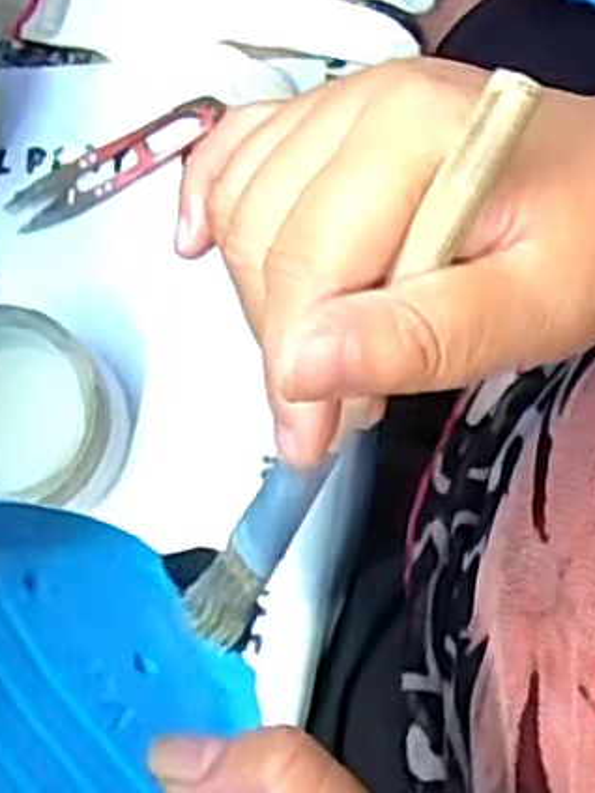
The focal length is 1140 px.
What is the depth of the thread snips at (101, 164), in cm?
51.4
